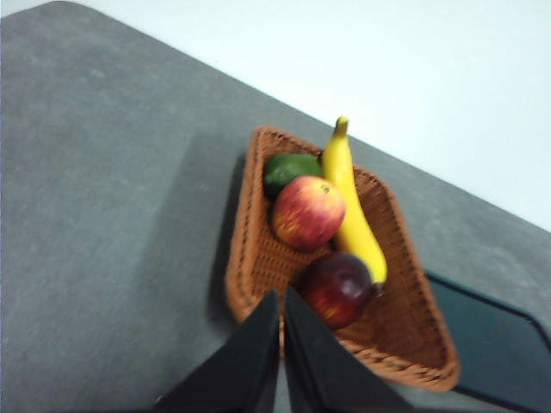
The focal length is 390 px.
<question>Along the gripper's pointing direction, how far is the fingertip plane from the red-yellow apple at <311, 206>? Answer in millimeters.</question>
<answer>236</answer>
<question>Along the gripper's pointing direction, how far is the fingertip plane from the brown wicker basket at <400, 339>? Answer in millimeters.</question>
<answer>176</answer>
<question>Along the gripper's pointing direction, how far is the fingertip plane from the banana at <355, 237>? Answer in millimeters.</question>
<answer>262</answer>
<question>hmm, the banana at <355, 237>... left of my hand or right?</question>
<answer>right</answer>
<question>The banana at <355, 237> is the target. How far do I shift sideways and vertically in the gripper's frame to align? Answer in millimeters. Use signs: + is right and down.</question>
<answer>[+75, +99]</answer>
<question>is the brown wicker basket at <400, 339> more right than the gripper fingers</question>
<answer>yes</answer>
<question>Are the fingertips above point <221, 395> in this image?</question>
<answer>yes</answer>
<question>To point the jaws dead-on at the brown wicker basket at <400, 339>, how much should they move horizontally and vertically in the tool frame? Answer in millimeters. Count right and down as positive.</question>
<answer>[+103, +158]</answer>
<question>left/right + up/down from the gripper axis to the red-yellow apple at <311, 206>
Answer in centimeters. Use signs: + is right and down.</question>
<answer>[+2.6, +5.6]</answer>
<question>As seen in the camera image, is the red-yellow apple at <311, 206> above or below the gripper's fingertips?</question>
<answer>above</answer>
